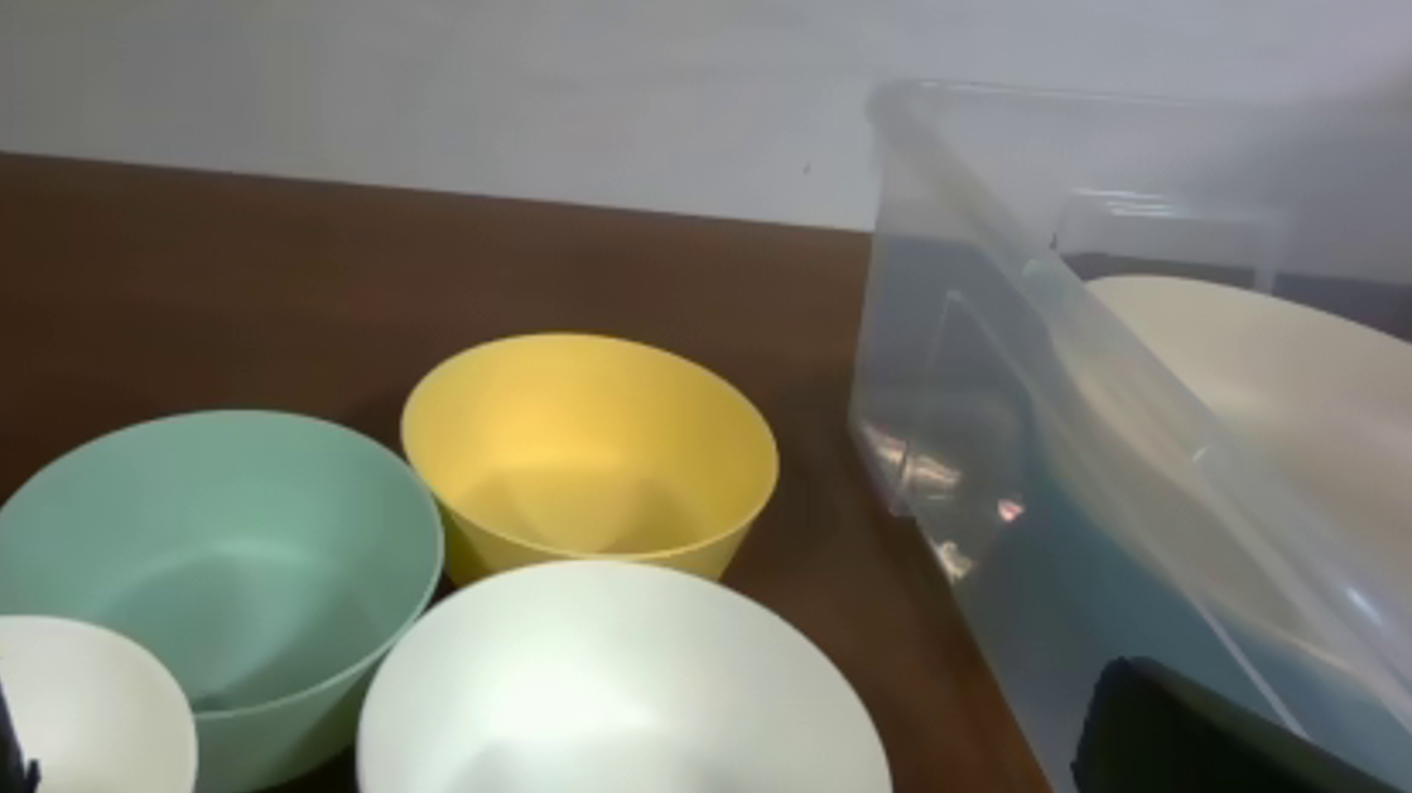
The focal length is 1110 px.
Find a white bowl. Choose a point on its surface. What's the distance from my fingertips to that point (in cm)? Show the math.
Where the fingertips would meet: pixel (553, 724), depth: about 9.5 cm
White bowl: pixel (623, 784), depth: about 28.7 cm
Forward = object depth - fingertip depth = 28.7 - 9.5 = 19.2 cm
Right of the fingertips: about 1.6 cm
Down from the fingertips: about 8.4 cm
Straight-line distance = sqrt(forward^2 + right^2 + down^2) = sqrt(19.2^2 + 1.6^2 + 8.4^2) = 21.0 cm
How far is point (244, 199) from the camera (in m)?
0.593
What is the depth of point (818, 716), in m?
0.267
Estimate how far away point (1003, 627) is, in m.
0.325
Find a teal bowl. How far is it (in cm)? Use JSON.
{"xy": [230, 534], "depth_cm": 34.8}
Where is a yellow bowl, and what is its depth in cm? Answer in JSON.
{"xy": [586, 449], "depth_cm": 40.9}
